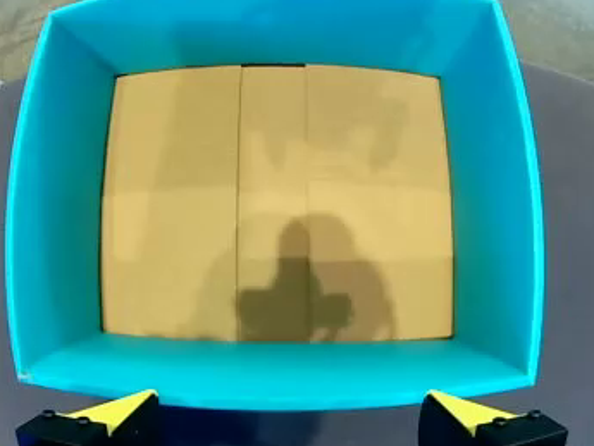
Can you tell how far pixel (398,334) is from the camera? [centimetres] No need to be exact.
33 cm.

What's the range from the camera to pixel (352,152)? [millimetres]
347 mm.

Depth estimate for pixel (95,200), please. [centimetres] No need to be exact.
33 cm.

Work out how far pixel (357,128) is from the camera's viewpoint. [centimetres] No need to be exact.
35 cm.

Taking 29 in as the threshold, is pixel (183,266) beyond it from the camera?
No.

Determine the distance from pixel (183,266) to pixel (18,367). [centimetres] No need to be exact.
18 cm.

